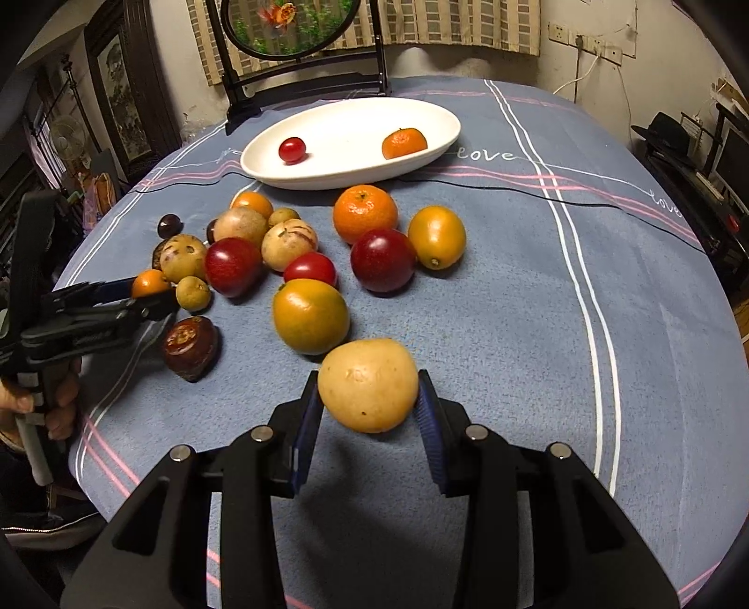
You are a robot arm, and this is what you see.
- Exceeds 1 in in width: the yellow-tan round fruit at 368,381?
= yes
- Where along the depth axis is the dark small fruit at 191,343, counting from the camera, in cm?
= 14.6
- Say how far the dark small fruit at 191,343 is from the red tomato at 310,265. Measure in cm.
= 8.7
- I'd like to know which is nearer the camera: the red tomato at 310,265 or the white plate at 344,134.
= red tomato
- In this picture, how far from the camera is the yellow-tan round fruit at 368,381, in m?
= 0.093
